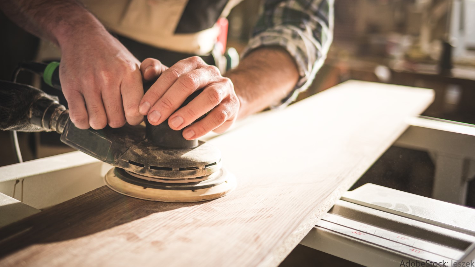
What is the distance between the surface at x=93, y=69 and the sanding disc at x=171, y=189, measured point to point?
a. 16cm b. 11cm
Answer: a.
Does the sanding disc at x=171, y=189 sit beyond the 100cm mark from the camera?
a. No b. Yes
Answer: a.
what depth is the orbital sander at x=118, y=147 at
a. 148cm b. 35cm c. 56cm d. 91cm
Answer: c.
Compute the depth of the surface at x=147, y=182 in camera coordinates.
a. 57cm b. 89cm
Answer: a.
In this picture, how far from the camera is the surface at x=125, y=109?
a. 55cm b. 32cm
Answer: a.
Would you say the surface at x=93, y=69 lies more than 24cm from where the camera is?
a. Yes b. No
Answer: a.
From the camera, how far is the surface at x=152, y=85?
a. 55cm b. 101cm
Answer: a.
